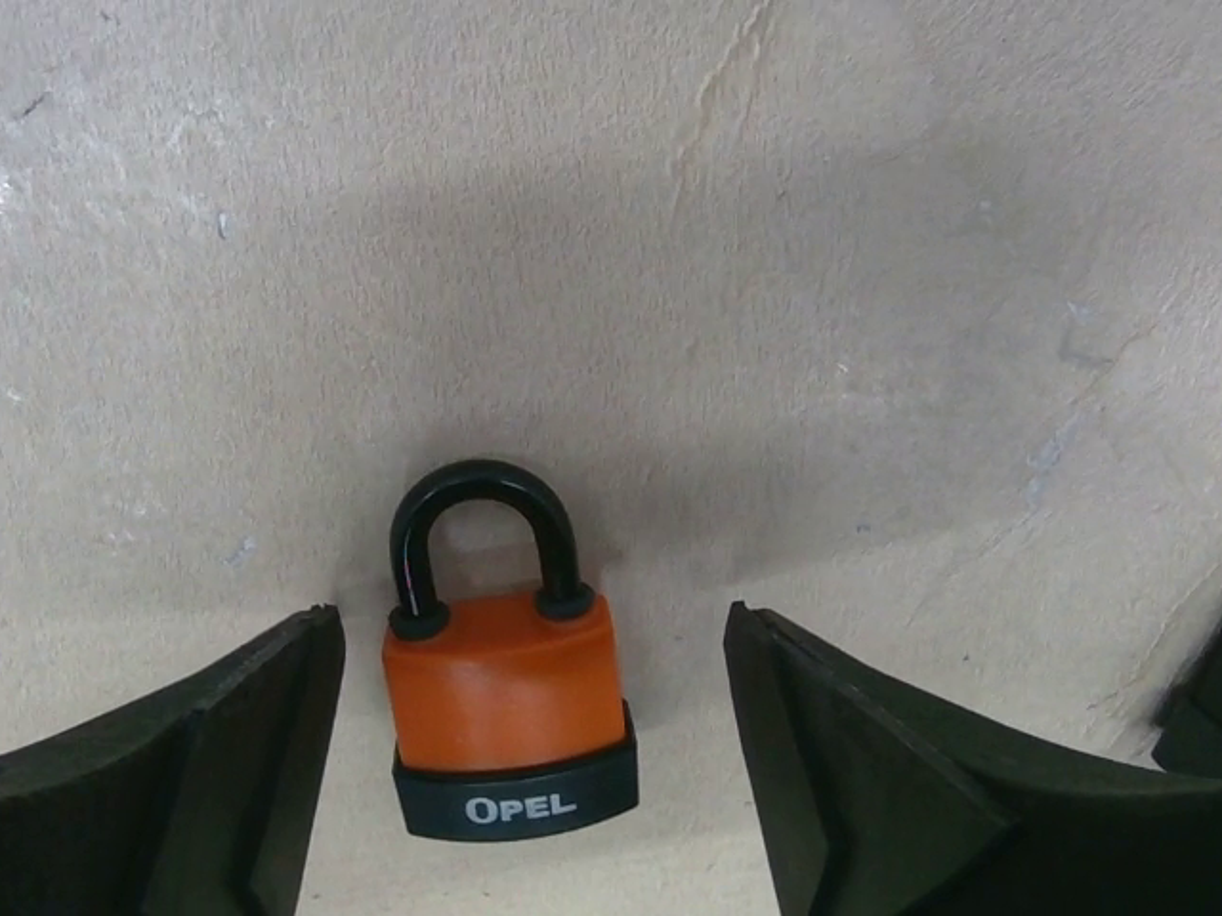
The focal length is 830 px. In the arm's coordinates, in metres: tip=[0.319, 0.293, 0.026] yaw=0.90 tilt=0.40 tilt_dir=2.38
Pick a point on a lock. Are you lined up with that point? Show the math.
Lock: pixel (512, 762)
Spot straight below the gripper: (537, 616)
Gap right in the image: about -0.005 m
Gap up in the image: about -0.026 m
Image right, in the arm's axes = (cos(yaw), sin(yaw)) = (cos(0.90), sin(0.90)) = (0.622, 0.783)
Image up, in the arm's axes = (-sin(yaw), cos(yaw)) = (-0.783, 0.622)
Move = gap right * image right + gap up * image up = -0.005 * (0.622, 0.783) + (-0.026) * (-0.783, 0.622) = (0.017, -0.020) m
Goal = tip + move = (0.319, 0.293) + (0.017, -0.020) = (0.336, 0.273) m
Length of the move = sqrt(0.017^2 + (-0.020)^2) = 0.026 m
Lined up (within 0.02 m)? 0.026 >= 0.02, so no
